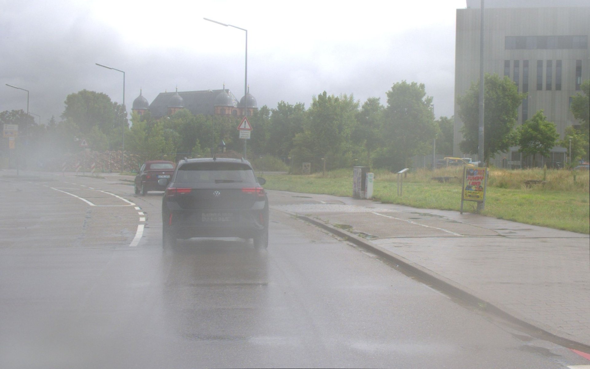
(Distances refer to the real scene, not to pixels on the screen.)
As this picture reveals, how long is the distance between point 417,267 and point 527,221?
1021cm

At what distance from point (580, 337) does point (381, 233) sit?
1132 centimetres

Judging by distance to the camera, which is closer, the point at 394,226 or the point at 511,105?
the point at 394,226

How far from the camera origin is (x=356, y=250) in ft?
57.8

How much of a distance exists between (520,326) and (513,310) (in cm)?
41

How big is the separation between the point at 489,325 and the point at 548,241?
8.79m

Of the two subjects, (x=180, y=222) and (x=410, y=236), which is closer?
(x=180, y=222)

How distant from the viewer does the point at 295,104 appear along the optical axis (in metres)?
56.0

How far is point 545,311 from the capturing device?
10.5 metres

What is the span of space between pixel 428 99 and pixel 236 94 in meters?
20.3

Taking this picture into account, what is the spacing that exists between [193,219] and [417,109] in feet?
190

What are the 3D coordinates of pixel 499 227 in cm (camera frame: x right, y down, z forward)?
(429, 96, 2184)

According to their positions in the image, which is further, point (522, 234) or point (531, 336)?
point (522, 234)

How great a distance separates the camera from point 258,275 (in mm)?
16532

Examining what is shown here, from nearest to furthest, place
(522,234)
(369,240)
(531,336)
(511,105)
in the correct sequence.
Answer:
(531,336)
(369,240)
(522,234)
(511,105)

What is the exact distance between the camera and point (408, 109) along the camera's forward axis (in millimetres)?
73076

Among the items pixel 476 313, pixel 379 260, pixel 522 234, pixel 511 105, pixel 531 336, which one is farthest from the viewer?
pixel 511 105

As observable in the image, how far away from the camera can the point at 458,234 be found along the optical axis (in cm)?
2001

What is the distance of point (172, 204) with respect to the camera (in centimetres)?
1652

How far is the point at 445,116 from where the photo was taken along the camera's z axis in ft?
240

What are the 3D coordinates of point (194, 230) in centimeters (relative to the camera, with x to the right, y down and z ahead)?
(-155, 77, 1653)

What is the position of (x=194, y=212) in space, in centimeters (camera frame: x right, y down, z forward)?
(-155, 49, 1653)

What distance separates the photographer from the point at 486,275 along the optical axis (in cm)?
1306
